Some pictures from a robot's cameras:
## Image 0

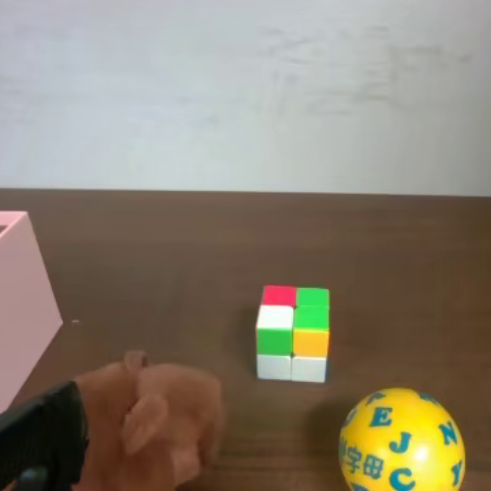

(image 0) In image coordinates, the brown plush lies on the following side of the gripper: left.
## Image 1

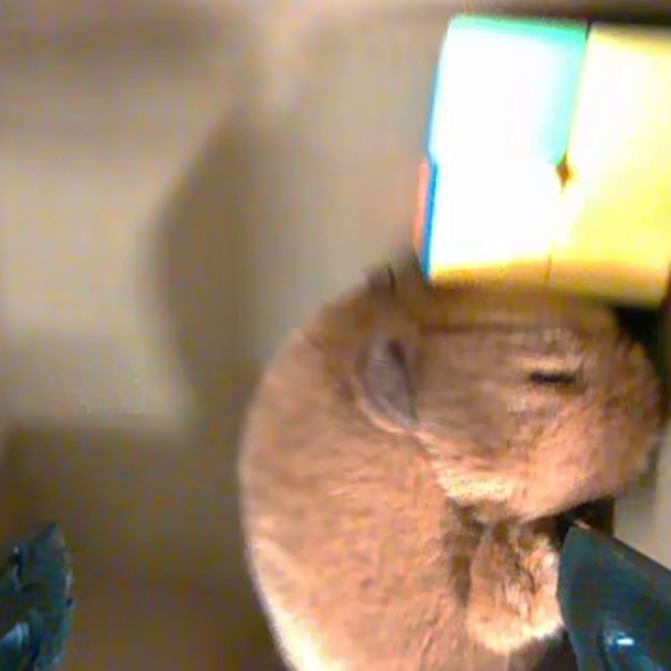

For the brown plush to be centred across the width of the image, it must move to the left.
